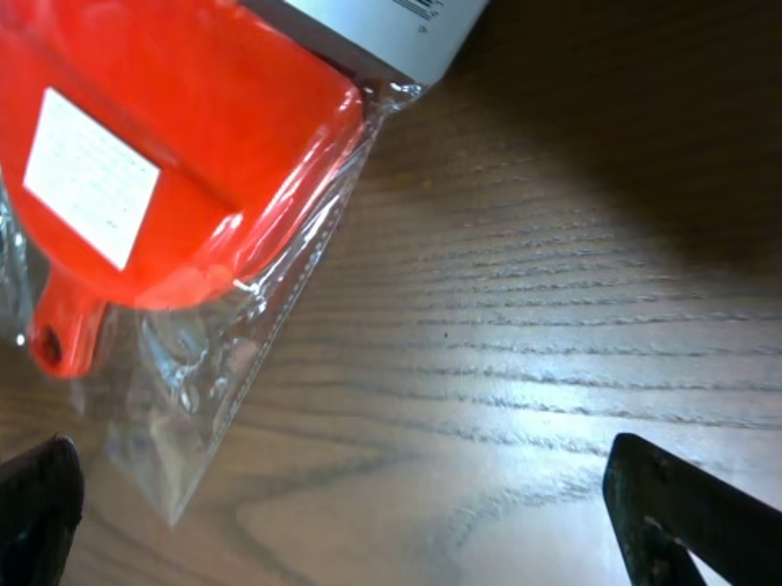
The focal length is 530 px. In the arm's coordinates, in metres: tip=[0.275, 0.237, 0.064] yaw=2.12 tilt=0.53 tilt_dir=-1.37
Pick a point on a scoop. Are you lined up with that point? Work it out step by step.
Scoop: at (160, 147)
Where the gripper would land: (461, 350)
Offset right in the image: about -0.099 m
Offset up in the image: about 0.059 m
Image right, in the arm's axes = (cos(yaw), sin(yaw)) = (cos(2.12), sin(2.12)) = (-0.522, 0.853)
Image up, in the arm's axes = (-sin(yaw), cos(yaw)) = (-0.853, -0.522)
Move = offset right * image right + offset up * image up = -0.099 * (-0.522, 0.853) + 0.059 * (-0.853, -0.522) = (0.001, -0.115) m
New position = tip + move = (0.275, 0.237) + (0.001, -0.115) = (0.276, 0.122) m
Length of the move = sqrt(0.001^2 + (-0.115)^2) = 0.115 m
Lined up (within 0.02 m)? 0.115 >= 0.02, so no
